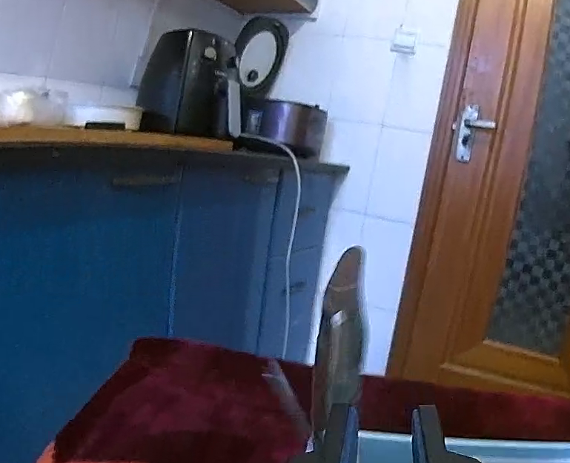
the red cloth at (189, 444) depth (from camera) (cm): 29.9
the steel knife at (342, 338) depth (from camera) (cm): 14.2
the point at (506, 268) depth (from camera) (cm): 127.9
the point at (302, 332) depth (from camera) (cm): 152.7
